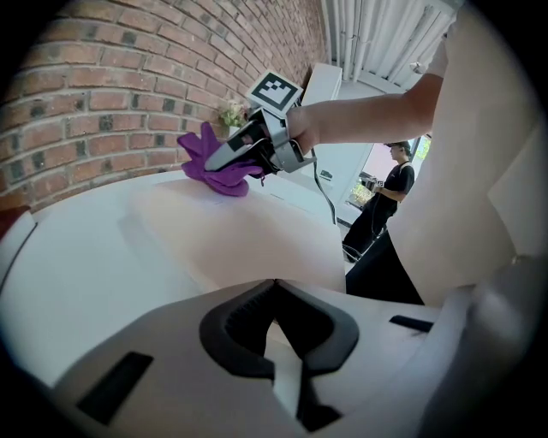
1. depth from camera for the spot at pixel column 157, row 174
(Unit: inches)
about 14.0 inches
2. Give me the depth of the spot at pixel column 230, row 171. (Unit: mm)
about 194 millimeters
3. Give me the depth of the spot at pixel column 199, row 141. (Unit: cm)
about 17.6 centimeters
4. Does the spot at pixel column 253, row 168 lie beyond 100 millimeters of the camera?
yes
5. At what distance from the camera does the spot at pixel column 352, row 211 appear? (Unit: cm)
about 248.4 centimeters
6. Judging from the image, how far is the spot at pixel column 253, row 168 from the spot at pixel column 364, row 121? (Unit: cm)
about 20.8 centimeters
